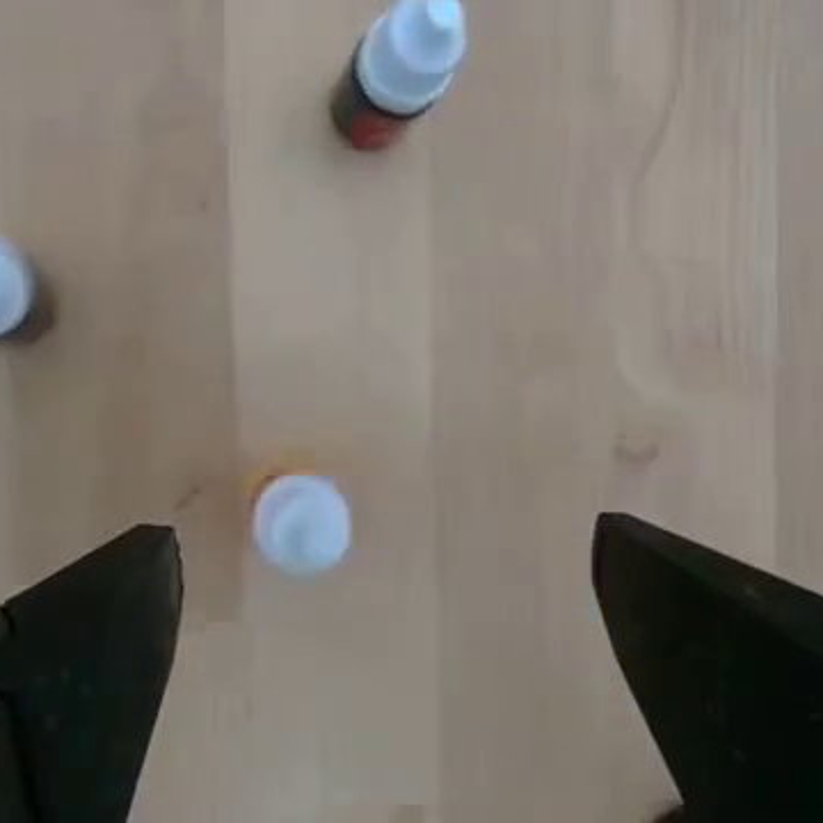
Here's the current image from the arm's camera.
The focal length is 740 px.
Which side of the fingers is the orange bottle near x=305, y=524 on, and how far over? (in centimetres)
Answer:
Left by 1.3 cm
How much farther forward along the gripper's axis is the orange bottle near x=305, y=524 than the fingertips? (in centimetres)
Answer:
1.8 cm
